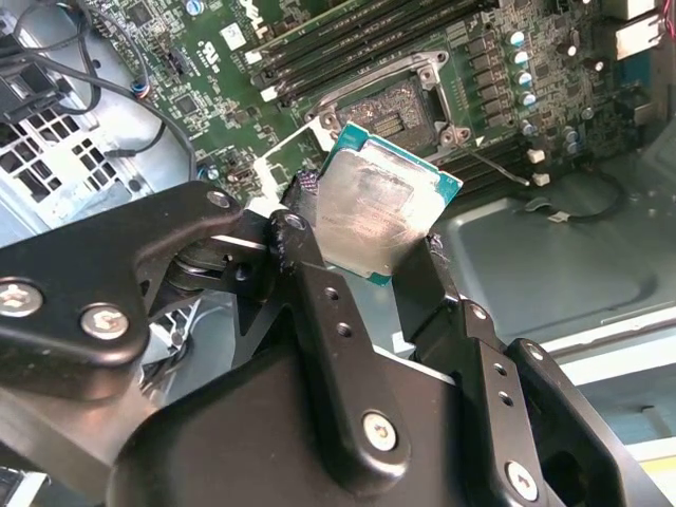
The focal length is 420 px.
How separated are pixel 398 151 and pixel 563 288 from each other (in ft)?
0.543

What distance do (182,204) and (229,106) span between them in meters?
0.217

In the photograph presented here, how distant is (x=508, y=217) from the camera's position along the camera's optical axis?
12.48 inches

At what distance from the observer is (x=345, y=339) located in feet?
0.253

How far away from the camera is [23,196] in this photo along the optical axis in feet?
0.802

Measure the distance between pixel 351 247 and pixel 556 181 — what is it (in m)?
0.235

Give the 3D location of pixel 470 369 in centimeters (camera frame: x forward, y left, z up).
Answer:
(9.3, -3.0, -2.6)

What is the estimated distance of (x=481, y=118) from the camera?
29.1 cm

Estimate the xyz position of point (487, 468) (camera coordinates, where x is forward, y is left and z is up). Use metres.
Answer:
(0.066, -0.024, -0.035)

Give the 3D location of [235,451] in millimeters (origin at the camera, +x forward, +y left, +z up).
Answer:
(56, 14, -27)

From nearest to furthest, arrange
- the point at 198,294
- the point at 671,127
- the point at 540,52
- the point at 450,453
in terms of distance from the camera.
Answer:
the point at 450,453 → the point at 198,294 → the point at 671,127 → the point at 540,52

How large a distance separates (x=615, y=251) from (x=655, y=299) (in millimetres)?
42

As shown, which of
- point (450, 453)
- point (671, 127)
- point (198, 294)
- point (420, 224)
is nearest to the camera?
point (450, 453)

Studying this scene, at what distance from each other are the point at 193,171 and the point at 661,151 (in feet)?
0.967

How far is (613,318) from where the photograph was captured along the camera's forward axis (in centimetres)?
21.4

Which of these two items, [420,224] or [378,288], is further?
[378,288]

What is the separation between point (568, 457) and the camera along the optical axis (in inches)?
3.59

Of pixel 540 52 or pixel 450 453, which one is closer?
pixel 450 453

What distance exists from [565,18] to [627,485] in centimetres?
27.0

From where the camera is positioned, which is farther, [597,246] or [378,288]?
[378,288]

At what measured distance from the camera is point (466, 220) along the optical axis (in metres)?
0.333

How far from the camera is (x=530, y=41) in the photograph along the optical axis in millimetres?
262

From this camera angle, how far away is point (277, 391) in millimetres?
68
